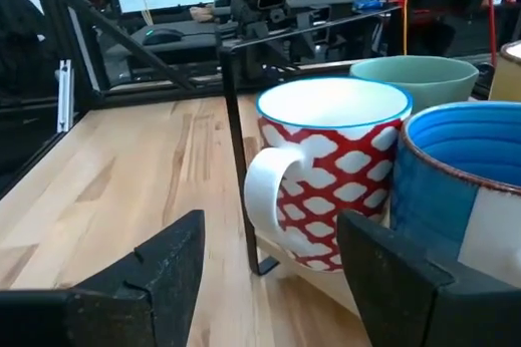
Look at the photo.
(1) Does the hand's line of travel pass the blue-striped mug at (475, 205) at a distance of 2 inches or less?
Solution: no
